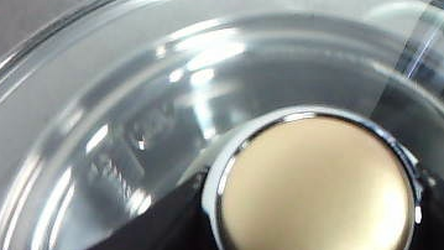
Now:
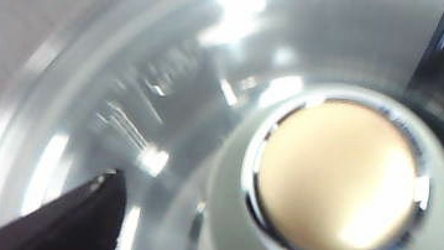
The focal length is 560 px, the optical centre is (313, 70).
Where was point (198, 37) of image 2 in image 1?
[175, 98]
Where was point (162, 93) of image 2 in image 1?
[143, 147]
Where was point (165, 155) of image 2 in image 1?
[147, 200]
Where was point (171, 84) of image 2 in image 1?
[151, 138]
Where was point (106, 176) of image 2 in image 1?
on the gripper
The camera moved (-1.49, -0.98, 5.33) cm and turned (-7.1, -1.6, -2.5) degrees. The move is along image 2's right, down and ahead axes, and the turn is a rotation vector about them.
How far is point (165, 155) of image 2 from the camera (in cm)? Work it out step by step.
In image 1: (147, 200)
Lens distortion: small
With the camera's turn undone = (147, 200) rotated by (7.1, 1.6, 2.5) degrees = (163, 121)
Shift in y = 121 - 155 = -34 px
Pixels from centre = 121 - 70 = 51 px
Depth = (focal length * move down - pixels from centre * move ahead) / shift = (560 * (-0.98) - 51 * 5.33) / (-34) = (-548.8 - 271.83) / (-34) = -820.63 / (-34) = 24.1 cm
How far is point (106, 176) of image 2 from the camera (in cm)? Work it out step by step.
In image 1: it moves with the camera, so can't triangulate
Depth ≈ 12.3 cm
